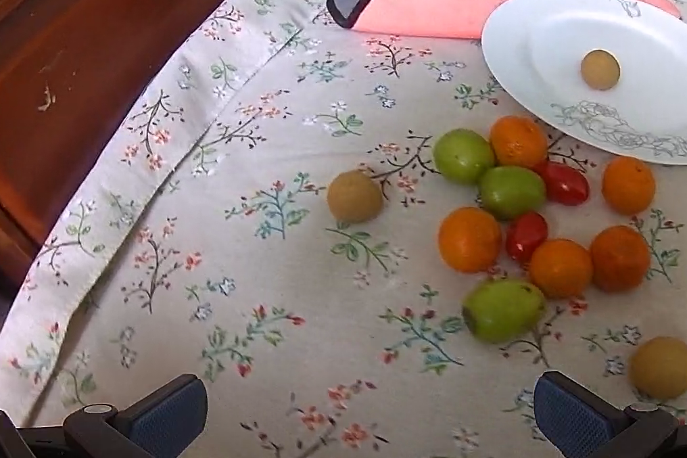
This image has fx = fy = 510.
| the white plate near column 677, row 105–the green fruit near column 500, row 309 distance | 22.2 cm |
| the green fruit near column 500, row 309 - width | 3.6 cm |
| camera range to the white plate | 29.6 cm |
